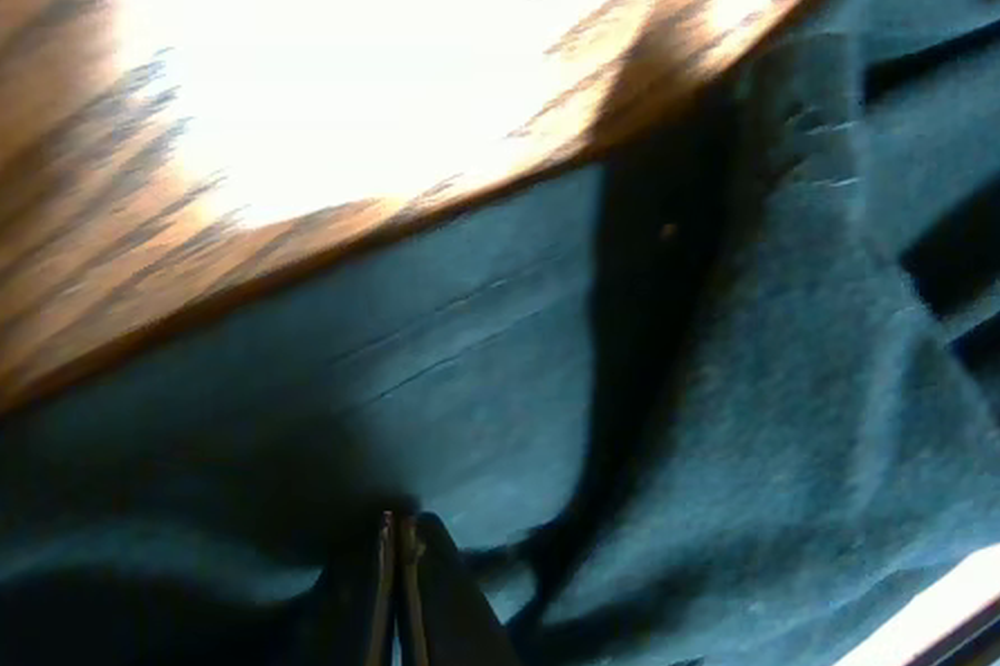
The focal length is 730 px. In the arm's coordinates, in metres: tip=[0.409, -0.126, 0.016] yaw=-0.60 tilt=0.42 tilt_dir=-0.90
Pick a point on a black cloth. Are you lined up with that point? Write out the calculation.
Black cloth: pixel (725, 373)
Going straight down, the gripper lands at: (366, 488)
Offset right in the image ~ 0.040 m
Offset up in the image ~ 0.023 m
Image right, in the arm's axes = (cos(yaw), sin(yaw)) = (cos(-0.60), sin(-0.60)) = (0.825, -0.565)
Image up, in the arm's axes = (-sin(yaw), cos(yaw)) = (0.565, 0.825)
Move = offset right * image right + offset up * image up = 0.040 * (0.825, -0.565) + 0.023 * (0.565, 0.825) = (0.046, -0.004) m
Target = tip + move = (0.409, -0.126) + (0.046, -0.004) = (0.455, -0.130) m
Distance to move = sqrt(0.046**2 + (-0.004)**2) = 0.046 m
Lined up (within 0.02 m)? 0.046 >= 0.02, so no
